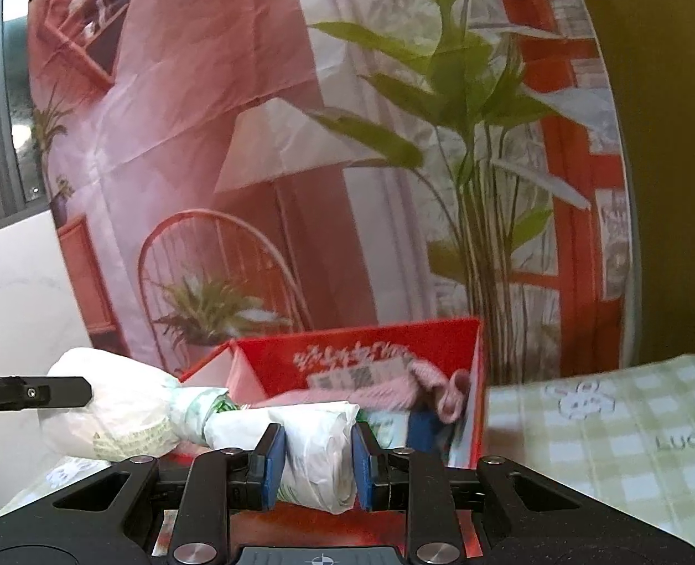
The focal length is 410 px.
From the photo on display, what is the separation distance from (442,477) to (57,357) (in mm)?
1293

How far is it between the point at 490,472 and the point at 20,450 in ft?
4.472

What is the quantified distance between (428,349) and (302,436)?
0.296m

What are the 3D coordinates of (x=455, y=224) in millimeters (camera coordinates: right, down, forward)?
(148, -81, 553)

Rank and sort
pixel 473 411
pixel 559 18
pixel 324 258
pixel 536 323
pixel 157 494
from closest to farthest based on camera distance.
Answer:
pixel 157 494 < pixel 473 411 < pixel 559 18 < pixel 536 323 < pixel 324 258

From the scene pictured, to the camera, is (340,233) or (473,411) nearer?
(473,411)

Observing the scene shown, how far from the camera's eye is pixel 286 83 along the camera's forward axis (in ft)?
1.801

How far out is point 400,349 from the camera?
1.362 feet

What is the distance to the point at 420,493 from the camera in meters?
0.073

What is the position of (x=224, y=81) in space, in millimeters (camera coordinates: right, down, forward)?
(-189, -328, 589)

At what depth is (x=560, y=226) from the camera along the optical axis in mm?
493

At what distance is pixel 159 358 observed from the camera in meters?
0.854

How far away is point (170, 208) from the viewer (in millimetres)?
700

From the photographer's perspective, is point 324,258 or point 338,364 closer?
point 338,364

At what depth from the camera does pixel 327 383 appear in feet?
1.479

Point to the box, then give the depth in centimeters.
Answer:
[365,339], 42.6 centimeters

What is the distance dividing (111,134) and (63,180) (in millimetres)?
242

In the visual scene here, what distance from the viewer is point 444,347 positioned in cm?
40.0
